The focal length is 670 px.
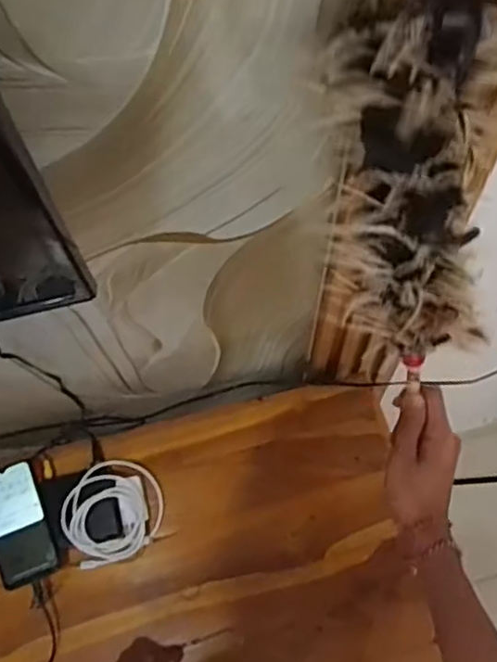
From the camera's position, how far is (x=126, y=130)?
0.529m

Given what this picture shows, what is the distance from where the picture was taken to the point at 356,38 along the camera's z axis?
1.527 ft

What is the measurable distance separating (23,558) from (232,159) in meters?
0.591

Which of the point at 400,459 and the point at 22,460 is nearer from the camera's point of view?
the point at 400,459

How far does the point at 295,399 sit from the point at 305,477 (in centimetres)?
11.7

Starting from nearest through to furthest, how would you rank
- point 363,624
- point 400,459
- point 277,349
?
point 400,459 → point 363,624 → point 277,349

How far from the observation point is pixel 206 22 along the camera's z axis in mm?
464

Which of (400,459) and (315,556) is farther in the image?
(315,556)

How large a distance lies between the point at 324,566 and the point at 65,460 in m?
0.382

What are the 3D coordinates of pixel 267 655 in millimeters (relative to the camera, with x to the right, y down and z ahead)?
(24, 413, 838)

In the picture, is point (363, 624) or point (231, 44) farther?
point (363, 624)

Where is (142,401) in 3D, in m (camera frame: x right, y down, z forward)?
(-0.156, 0.105, 0.983)

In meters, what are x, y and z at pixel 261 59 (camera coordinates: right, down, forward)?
(0.009, -0.199, 0.500)

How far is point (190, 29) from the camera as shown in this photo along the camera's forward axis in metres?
0.466

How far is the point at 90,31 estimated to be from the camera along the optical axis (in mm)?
450

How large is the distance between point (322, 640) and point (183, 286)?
0.477 meters

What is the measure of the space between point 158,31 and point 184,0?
27 mm

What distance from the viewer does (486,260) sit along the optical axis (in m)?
1.080

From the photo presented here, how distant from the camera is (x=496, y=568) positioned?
164.3 centimetres

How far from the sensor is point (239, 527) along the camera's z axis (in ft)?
2.991

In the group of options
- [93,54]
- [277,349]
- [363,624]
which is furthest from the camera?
[277,349]

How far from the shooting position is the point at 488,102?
1.905 ft

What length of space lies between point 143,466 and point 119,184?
0.467 metres
